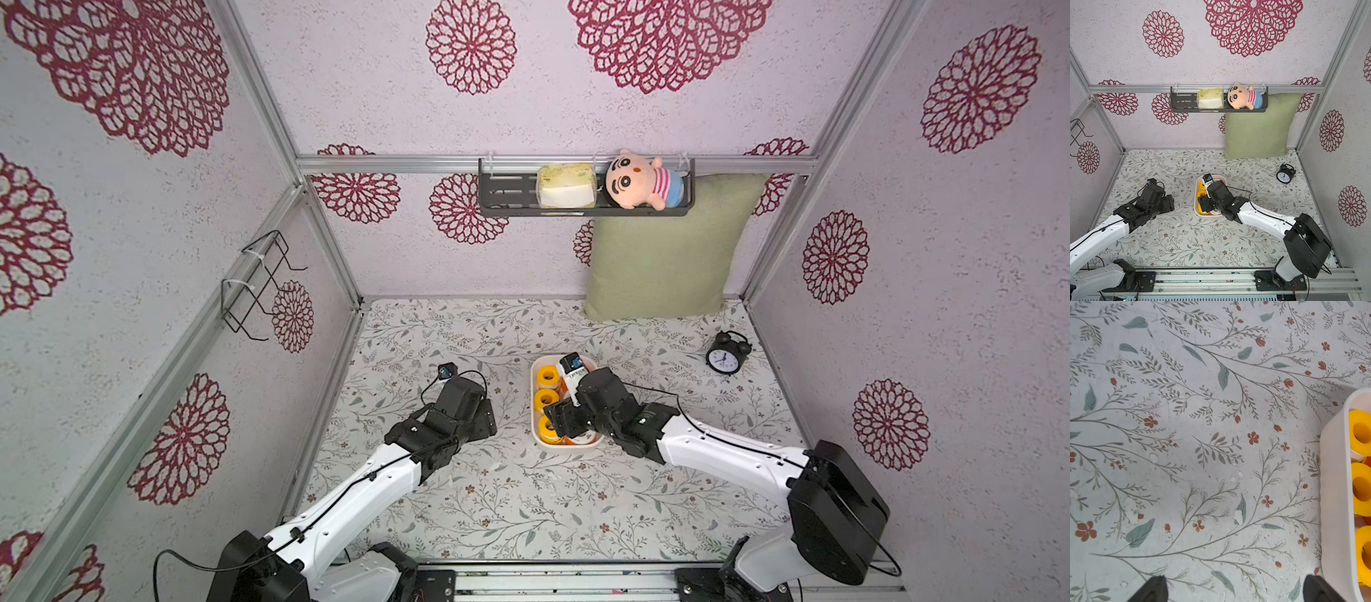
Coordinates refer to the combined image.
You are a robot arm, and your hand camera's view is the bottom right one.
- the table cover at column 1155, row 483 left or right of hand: left
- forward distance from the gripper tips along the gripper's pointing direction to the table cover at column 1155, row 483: 127 mm
